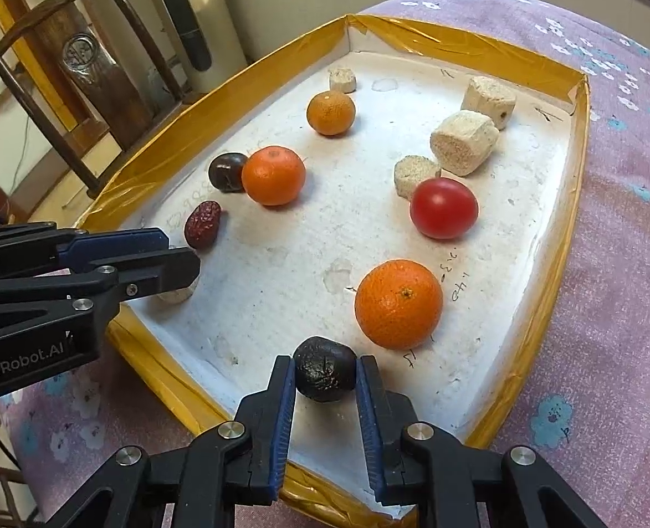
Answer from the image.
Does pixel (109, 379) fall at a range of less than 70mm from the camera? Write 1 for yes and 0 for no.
0
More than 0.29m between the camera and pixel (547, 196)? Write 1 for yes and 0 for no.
0
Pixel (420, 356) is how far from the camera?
Close to 13.6cm.
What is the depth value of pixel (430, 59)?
Maybe 25.9cm.
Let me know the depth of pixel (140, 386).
I'd say 14.6cm.
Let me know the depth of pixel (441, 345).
Somewhere near 13.6cm.
